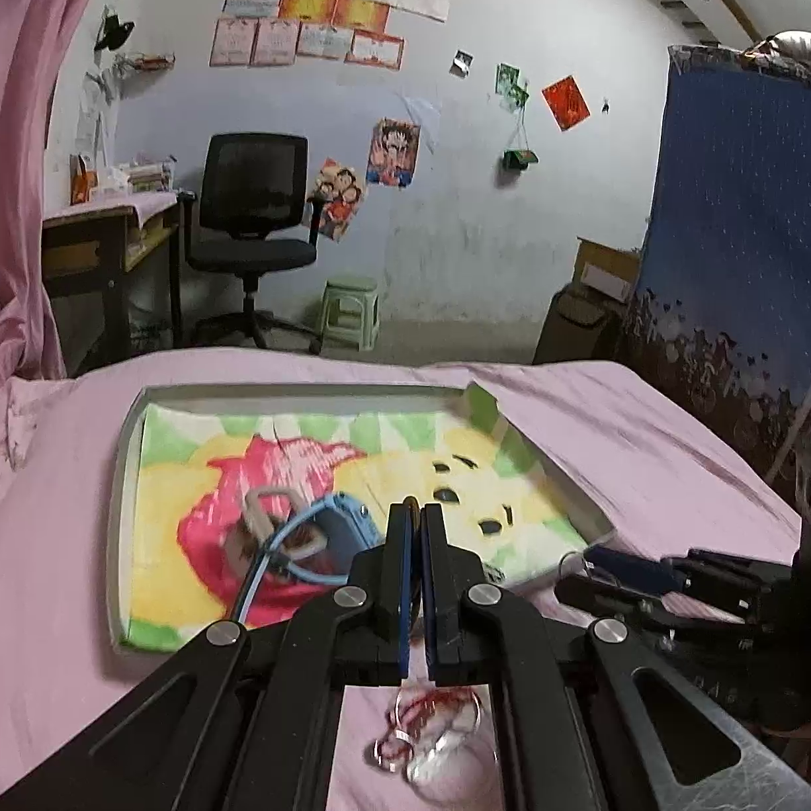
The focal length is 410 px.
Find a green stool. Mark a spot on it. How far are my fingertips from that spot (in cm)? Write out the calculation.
Where the fingertips would meet: pixel (412, 518), depth: about 13.1 cm
Green stool: pixel (351, 298), depth: about 183.8 cm
Forward = object depth - fingertip depth = 183.8 - 13.1 = 170.7 cm
Right of the fingertips: about -28.7 cm
Down from the fingertips: about -56.6 cm
Total distance = sqrt(forward^2 + right^2 + down^2) = sqrt(170.7^2 + (-28.7)^2 + (-56.6)^2) = 182.1 cm
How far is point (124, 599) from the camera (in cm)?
16.1
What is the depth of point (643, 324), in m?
1.265
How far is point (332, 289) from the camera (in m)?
1.814
